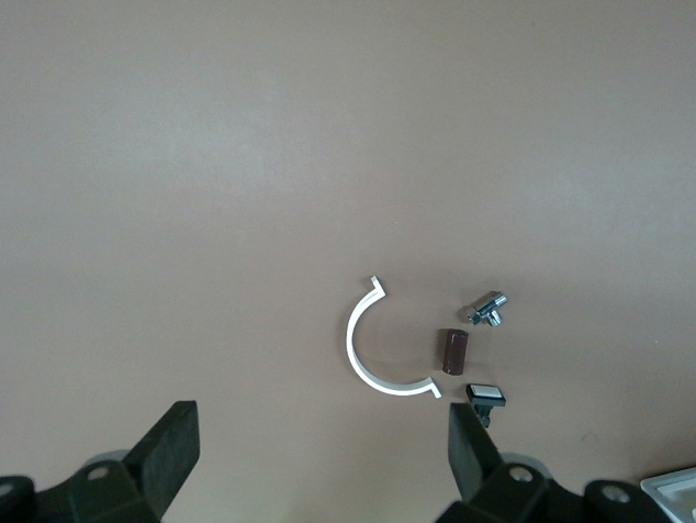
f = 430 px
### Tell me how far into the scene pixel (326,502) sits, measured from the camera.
665mm

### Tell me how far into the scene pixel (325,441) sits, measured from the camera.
650mm

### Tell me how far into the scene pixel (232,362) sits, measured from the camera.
635mm

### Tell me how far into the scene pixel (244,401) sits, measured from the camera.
643mm

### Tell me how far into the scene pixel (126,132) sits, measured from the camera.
591mm

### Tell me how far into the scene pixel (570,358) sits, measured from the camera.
628mm

